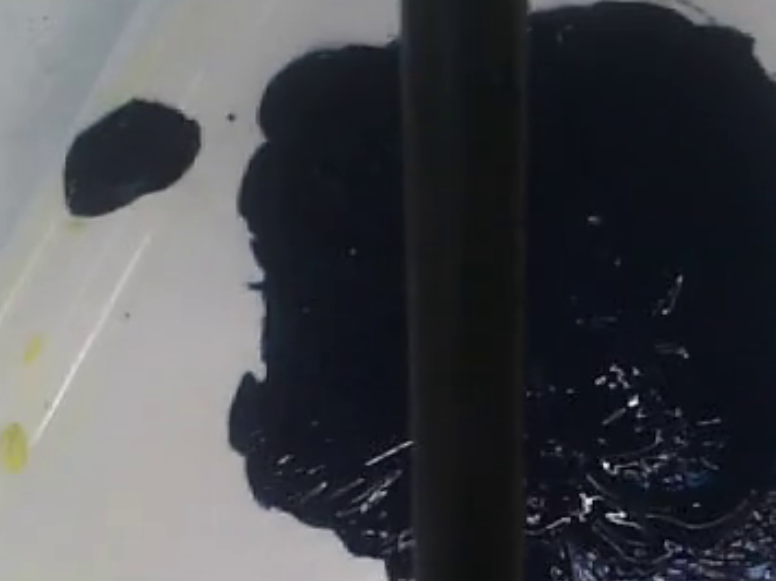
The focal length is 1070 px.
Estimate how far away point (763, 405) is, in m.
0.194
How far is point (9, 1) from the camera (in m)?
0.188
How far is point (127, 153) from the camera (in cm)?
18.6
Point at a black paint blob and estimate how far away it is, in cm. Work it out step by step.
Position in the image: (138, 151)
Opposite edges: (65, 186), (194, 121)
Size in the image = sqrt((194 - 65)^2 + (186 - 121)^2) = 144 px
Real size: about 2.5 cm
Distance = focal length * real size / size in the image = 1070 * 2.5 / 144 = 18.6 cm
